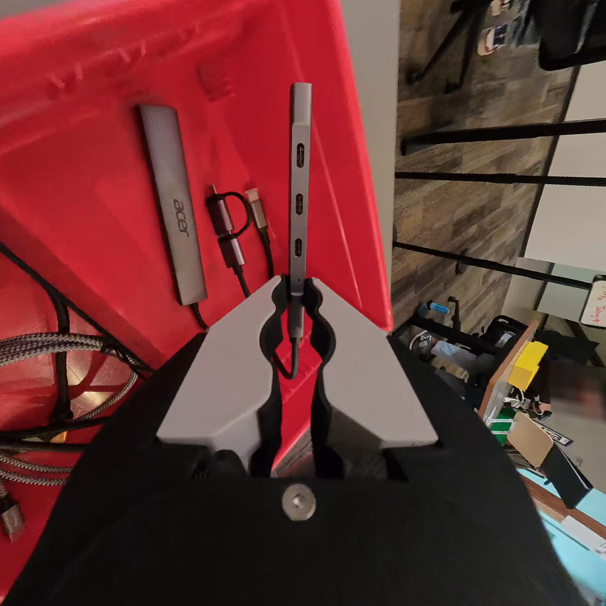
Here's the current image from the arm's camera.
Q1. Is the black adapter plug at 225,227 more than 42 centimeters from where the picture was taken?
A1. no

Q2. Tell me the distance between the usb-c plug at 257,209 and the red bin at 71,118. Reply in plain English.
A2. Straight-line distance, the usb-c plug at 257,209 to the red bin at 71,118: 12 centimeters.

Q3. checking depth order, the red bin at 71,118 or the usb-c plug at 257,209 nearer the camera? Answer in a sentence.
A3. Looking at the red bin at 71,118 and the usb-c plug at 257,209, the camera sits closer to the red bin.

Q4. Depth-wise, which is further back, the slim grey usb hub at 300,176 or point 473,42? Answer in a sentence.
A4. Ranking the slim grey usb hub at 300,176 and point 473,42 by depth, the farther comes out as point 473,42.

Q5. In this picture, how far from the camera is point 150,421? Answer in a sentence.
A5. The distance between the lens and point 150,421 is 7 centimeters.

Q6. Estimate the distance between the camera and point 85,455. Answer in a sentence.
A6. From the look of it, point 85,455 is 6 centimeters from the camera.

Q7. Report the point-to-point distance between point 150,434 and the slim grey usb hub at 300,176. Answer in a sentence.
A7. The distance separating point 150,434 and the slim grey usb hub at 300,176 is roughly 10 centimeters.

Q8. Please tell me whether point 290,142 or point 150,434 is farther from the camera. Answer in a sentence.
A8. Of point 290,142 and point 150,434, the one sitting further away is point 290,142.

